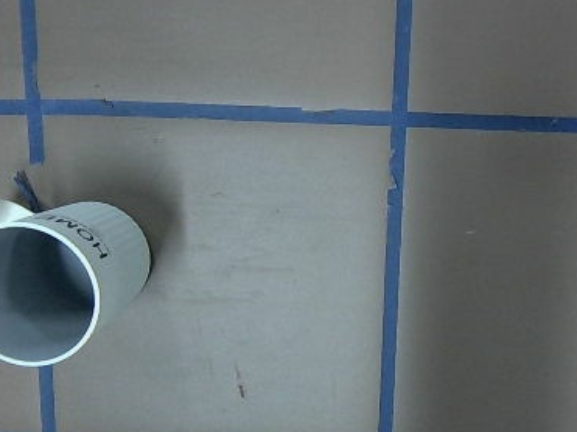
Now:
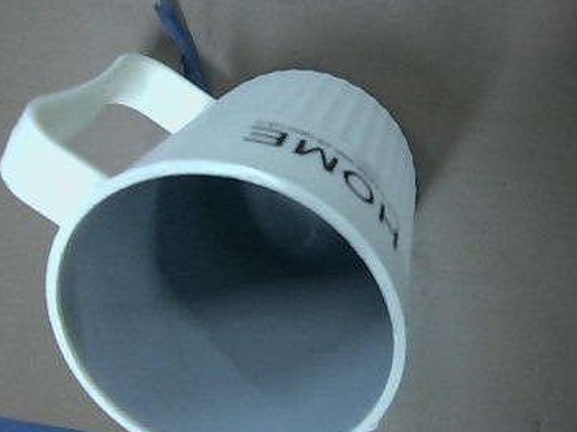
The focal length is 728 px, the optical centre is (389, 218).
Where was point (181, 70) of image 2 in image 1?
[28, 207]
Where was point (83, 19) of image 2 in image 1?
out of view
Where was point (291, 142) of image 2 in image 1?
[65, 221]
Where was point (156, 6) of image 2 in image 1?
[14, 178]
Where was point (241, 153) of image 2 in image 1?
[33, 220]
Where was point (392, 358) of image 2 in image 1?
[100, 300]
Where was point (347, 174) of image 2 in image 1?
[84, 230]
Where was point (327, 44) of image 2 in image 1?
[99, 188]
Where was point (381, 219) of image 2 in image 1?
[98, 247]
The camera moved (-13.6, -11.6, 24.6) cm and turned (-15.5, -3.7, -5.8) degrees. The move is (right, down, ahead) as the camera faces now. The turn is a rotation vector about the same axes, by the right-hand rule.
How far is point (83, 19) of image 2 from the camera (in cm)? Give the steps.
Match in image 1: out of view, so can't triangulate
Depth by eye ≈ 24.3 cm
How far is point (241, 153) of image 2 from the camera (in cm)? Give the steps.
Match in image 1: (33, 220)
Lens distortion: small
Without the rotation = (33, 220) rotated by (15.5, 3.7, 5.8) degrees = (88, -13)
Shift in y = -13 - 153 = -166 px
Pixels from centre = -13 - 218 = -231 px
Depth = (focal length · move down - pixels from centre · move ahead) / shift = (728 · (-11.6) - (-231) · 24.6) / (-166) = (-8444.8 - (-5682.6)) / (-166) = -2762.2 / (-166) = 16.6 cm
